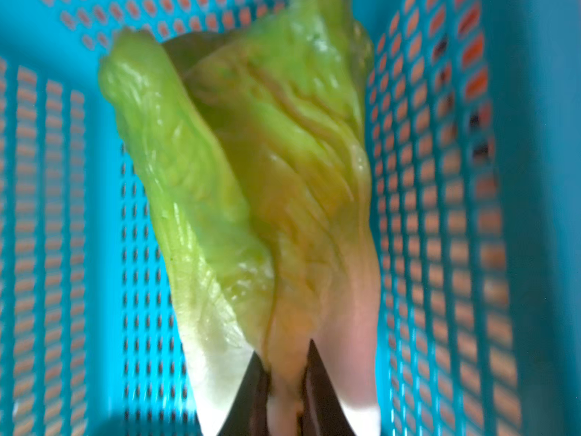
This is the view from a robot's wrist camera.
The picture puts the surface at <26, 29> at a depth of 0.14 m.
In this image, the depth of the surface at <109, 350> is roughly 0.18 m.
Between the surface at <24, 222> and the surface at <124, 256>, the more distant from the lens is the surface at <124, 256>.
The depth of the surface at <73, 115> minus the depth of the surface at <225, 328> comes out to 0.07 m.
Relative to the camera, the surface at <166, 18> sits at a depth of 0.15 m.
The distance from the surface at <109, 350> to the surface at <24, 222> is 0.10 m.
